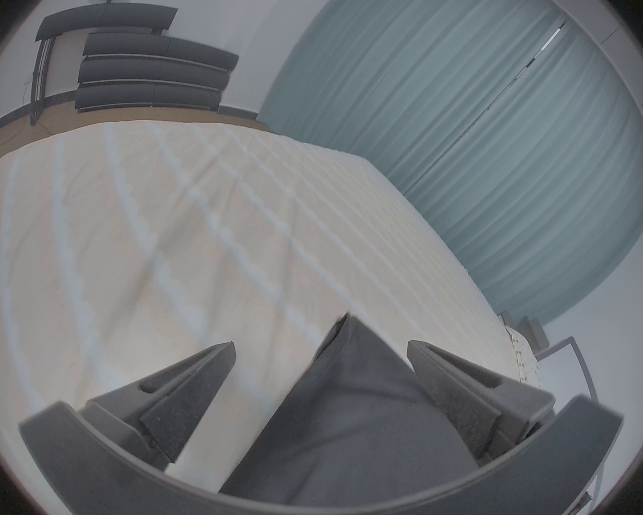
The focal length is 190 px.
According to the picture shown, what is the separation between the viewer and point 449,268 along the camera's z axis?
0.690 meters

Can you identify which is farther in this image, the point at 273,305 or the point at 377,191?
the point at 377,191

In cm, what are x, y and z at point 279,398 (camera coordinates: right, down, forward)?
(-3.3, 11.1, 12.6)

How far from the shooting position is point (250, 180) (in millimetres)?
268

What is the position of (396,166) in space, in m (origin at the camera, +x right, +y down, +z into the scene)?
(0.542, -0.655, 1.215)

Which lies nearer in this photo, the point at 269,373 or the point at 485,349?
the point at 269,373

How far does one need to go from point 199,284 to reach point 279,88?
2141 millimetres

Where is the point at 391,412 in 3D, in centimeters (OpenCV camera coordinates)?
(7.1, 15.9, 15.3)

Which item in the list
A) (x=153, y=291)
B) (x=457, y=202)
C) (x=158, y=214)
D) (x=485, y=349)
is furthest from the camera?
(x=457, y=202)

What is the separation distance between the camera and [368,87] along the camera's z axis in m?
1.080

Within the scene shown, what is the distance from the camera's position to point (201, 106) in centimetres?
122.7

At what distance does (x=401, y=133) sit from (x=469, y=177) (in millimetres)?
560

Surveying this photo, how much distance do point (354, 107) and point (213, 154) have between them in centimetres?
142.8

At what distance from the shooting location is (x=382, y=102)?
1.081 meters

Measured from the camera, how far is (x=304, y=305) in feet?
0.639

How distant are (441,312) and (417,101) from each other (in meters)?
1.382

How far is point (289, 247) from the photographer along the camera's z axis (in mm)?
233

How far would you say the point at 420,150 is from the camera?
1092 millimetres

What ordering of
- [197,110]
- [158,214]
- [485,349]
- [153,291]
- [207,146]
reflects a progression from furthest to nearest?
1. [197,110]
2. [485,349]
3. [207,146]
4. [158,214]
5. [153,291]

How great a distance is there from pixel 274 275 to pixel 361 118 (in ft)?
4.954

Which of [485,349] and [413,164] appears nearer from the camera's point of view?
[485,349]

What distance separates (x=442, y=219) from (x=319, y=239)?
128.3 cm

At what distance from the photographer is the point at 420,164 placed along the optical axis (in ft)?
3.714
